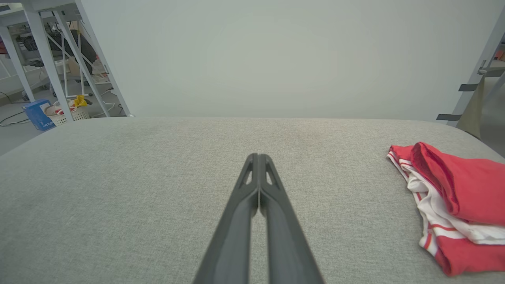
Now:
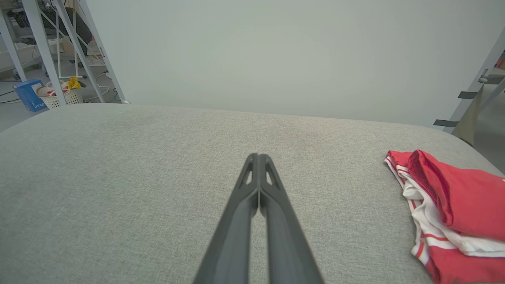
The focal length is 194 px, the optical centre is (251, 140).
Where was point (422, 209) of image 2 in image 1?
[427, 200]
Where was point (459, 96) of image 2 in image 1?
[460, 89]
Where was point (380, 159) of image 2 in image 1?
[383, 154]
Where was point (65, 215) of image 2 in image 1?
[74, 224]
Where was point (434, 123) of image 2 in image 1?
[437, 117]
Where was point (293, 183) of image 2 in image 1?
[296, 182]
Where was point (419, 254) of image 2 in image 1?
[427, 245]
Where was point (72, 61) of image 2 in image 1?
[78, 80]
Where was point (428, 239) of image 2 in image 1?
[435, 229]
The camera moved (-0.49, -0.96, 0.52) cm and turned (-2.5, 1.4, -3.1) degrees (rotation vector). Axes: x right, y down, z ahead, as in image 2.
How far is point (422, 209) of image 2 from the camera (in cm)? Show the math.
Same point in image 1: (427, 200)
Lens distortion: too large to triangulate
Depth: about 22.5 cm
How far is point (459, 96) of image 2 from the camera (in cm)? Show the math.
Same point in image 1: (460, 89)
Lens distortion: too large to triangulate
Depth: about 51.1 cm
